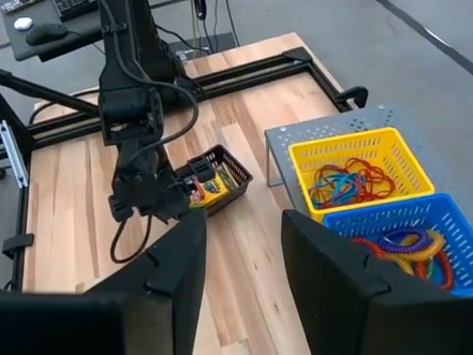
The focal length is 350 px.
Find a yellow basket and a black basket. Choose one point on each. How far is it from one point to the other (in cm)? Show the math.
Yellow basket: at (377, 146), depth ≈ 49.6 cm
Black basket: at (219, 152), depth ≈ 70.8 cm
Gap across the image ≈ 22.1 cm
Depth gap = 70.8 − 49.6 = 21.2 cm
Straight-line distance = √(gap across the image² + depth gap²) = √(22.1² + 21.2²) = 30.6 cm
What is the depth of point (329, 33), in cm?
252.1
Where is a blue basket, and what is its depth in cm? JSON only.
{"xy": [429, 211], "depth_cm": 41.7}
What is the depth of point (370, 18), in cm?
257.5
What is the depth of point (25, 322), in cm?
3.5
